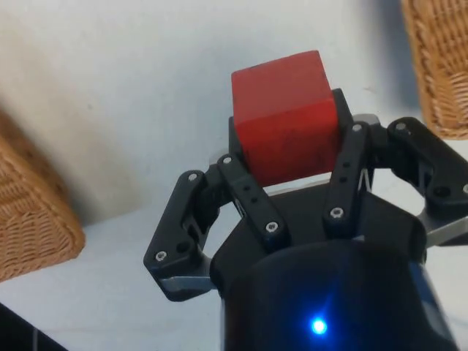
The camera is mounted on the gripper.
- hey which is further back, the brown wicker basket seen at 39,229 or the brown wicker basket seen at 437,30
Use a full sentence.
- Between the brown wicker basket seen at 39,229 and the brown wicker basket seen at 437,30, the more distant from the lens is the brown wicker basket seen at 39,229.
